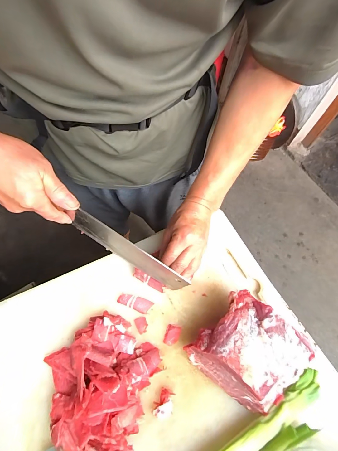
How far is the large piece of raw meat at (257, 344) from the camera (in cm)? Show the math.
Endpoints: (201, 330), (283, 398)
True size ≈ 14.8 cm
Size in pixels = √((283 − 201)² + (398 − 330)²) = 107 px
Focal length ≈ 230 px
Depth = focal length × true size ÷ size in pixels = 230 × 14.8 ÷ 107 = 31.8 cm
